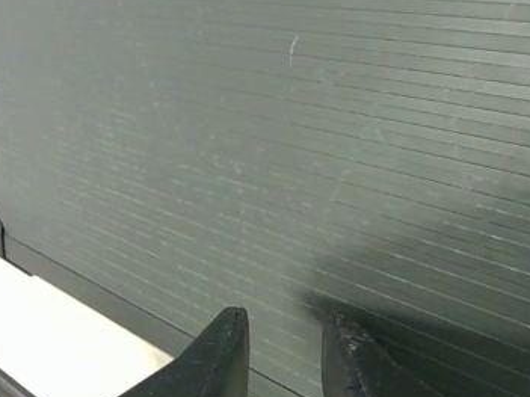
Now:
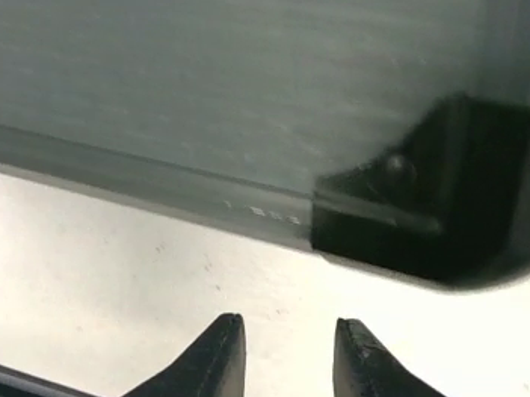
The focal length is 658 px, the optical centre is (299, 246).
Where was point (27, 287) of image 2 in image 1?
out of view
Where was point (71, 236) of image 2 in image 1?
hidden
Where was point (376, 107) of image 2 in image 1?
out of view
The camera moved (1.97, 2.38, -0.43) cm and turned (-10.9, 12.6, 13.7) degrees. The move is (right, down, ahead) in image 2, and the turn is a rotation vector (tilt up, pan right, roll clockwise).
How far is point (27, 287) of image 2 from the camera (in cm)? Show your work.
In image 1: out of view, so can't triangulate
Depth ≈ 37.8 cm
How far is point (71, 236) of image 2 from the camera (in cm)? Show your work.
In image 1: hidden, so can't triangulate
Depth ≈ 33.4 cm
